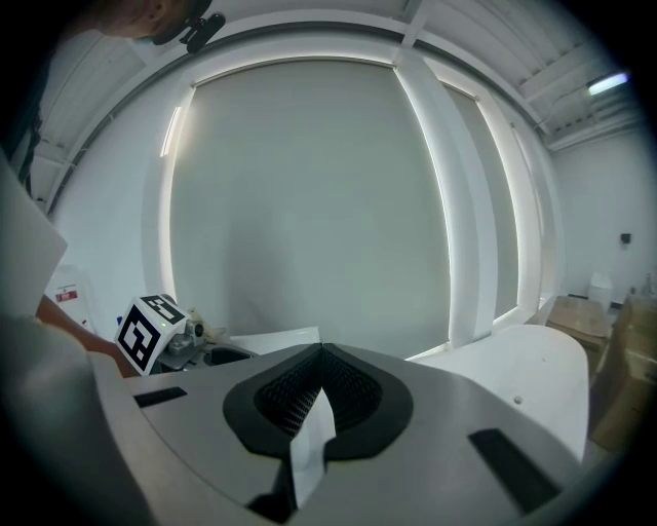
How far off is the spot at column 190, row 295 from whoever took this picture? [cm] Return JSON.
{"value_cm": 60.5}
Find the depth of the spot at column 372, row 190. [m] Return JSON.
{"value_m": 0.678}
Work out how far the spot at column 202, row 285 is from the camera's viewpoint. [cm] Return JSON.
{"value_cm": 61.1}
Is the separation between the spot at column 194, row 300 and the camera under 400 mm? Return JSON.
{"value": false}
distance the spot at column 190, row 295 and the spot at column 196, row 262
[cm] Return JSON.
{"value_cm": 16.8}
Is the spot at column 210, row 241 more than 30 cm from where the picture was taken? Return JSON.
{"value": true}
